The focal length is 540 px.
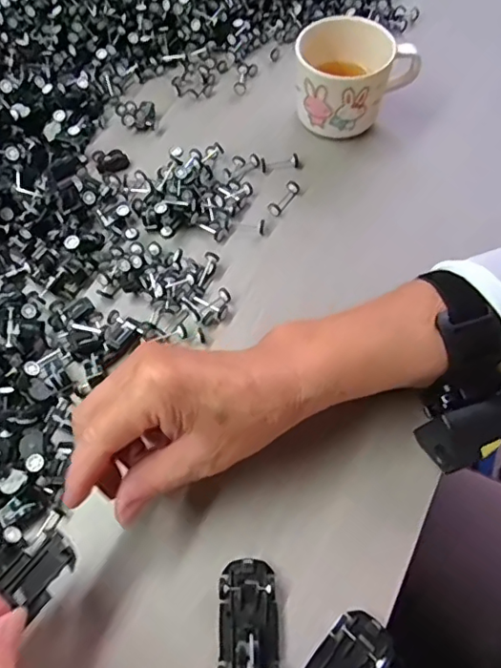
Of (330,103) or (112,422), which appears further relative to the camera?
(330,103)

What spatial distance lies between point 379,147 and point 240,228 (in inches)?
5.72

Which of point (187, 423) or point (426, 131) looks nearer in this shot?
point (187, 423)

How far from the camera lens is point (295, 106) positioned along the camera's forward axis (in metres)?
0.446

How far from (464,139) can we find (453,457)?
0.262 metres

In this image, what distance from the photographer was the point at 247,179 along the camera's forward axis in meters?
0.419

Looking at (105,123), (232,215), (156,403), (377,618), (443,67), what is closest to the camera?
(156,403)

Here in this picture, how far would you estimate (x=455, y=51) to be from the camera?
28.24 inches

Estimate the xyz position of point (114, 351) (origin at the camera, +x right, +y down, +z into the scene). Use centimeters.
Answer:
(-9.0, 1.1, 35.3)

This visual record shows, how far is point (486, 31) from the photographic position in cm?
65.5

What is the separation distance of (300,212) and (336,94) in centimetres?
9.0

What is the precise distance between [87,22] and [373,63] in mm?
251

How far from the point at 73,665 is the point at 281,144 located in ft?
1.240

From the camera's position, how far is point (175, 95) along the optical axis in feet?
1.526

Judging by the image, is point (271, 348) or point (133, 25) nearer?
point (271, 348)

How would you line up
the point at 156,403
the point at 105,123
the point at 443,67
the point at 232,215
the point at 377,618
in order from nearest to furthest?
the point at 156,403
the point at 377,618
the point at 232,215
the point at 105,123
the point at 443,67

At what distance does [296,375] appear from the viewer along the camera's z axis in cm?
28.0

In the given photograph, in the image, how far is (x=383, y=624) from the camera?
0.283 meters

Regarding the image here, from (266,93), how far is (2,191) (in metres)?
0.239

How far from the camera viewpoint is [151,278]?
368mm

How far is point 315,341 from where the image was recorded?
0.965 feet

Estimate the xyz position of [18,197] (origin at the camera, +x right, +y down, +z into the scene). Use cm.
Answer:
(-17.0, -10.1, 38.6)

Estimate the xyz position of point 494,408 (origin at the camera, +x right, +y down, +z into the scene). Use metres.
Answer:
(0.132, 0.040, 0.300)
